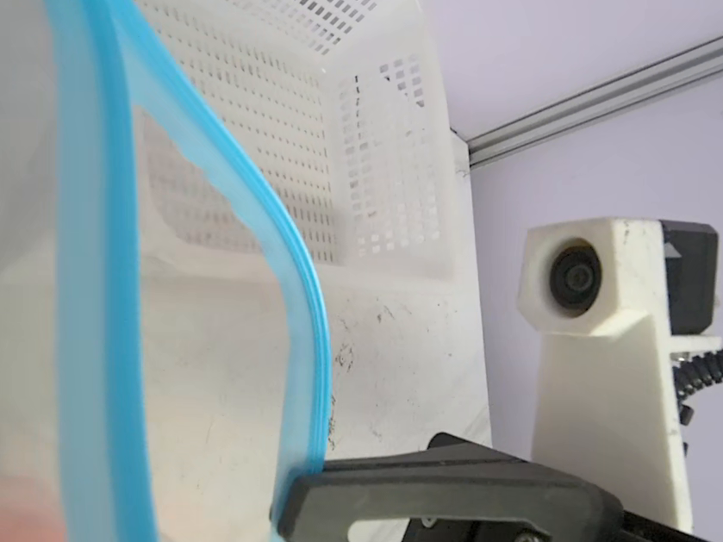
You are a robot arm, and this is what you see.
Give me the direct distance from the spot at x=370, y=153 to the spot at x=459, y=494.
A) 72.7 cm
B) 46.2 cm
B) 46.2 cm
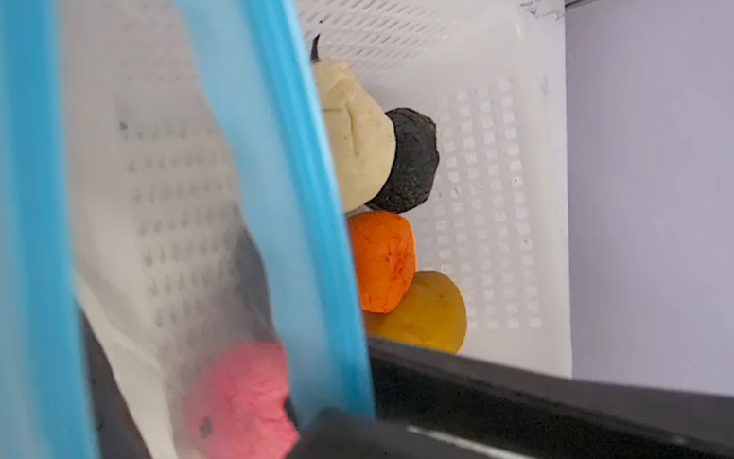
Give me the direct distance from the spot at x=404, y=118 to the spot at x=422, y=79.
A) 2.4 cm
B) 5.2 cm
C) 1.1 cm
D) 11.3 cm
B) 5.2 cm
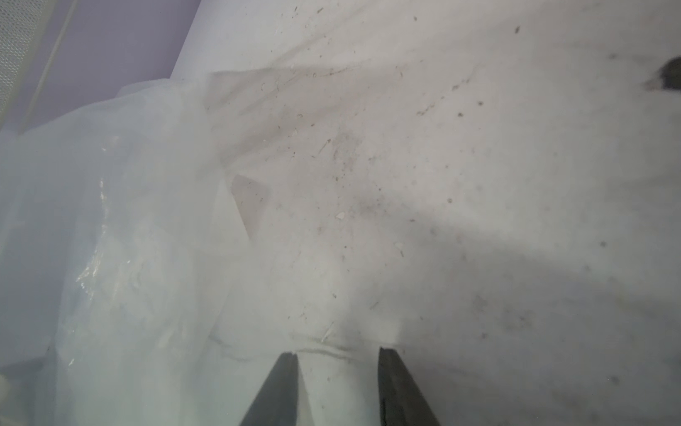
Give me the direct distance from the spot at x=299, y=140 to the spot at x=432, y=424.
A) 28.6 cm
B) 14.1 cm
B) 14.1 cm
